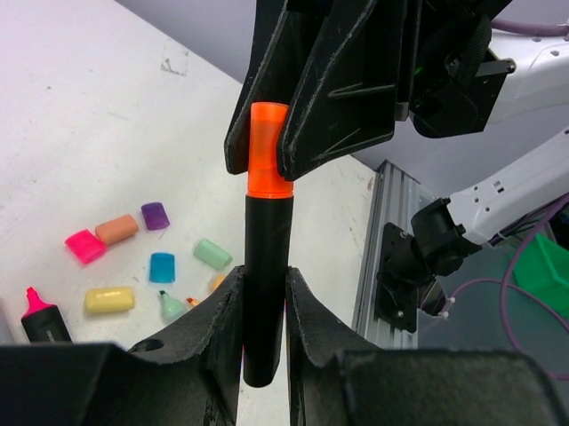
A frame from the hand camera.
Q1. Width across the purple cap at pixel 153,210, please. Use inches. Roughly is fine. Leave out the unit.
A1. 1

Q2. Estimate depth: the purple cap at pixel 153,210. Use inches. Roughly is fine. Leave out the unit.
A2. 16

